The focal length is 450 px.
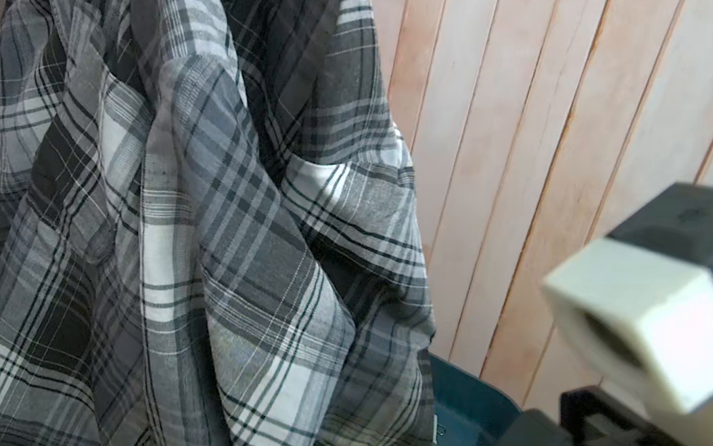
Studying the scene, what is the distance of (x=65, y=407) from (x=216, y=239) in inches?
9.09

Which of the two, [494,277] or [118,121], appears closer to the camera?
[118,121]

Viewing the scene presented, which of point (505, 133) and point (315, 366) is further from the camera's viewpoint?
point (505, 133)

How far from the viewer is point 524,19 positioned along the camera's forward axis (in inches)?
24.83

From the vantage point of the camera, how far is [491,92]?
26.17 inches

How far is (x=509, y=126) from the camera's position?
667mm

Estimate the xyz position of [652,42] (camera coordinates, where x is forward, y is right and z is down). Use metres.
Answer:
(0.595, 0.316, -0.188)

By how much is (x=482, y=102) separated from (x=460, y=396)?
0.39 metres

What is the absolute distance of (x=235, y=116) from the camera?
6.96 inches

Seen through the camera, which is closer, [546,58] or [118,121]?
[118,121]

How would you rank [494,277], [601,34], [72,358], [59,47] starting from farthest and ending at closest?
1. [494,277]
2. [601,34]
3. [72,358]
4. [59,47]

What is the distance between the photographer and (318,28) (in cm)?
22.4

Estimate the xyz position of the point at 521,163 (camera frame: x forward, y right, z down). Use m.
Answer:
(0.673, 0.208, -0.074)

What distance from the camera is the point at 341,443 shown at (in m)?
0.32

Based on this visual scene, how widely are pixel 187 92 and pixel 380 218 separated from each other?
0.13 m

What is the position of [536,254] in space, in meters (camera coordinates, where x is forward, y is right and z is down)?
(0.695, 0.234, 0.040)

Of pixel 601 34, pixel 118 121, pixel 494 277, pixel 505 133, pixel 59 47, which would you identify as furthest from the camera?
pixel 494 277

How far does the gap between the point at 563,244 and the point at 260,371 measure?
567mm

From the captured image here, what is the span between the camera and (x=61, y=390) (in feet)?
0.96

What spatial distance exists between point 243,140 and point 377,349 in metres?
0.17

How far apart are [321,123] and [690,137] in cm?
53.7

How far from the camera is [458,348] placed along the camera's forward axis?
0.77 meters

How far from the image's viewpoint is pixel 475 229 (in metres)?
0.72
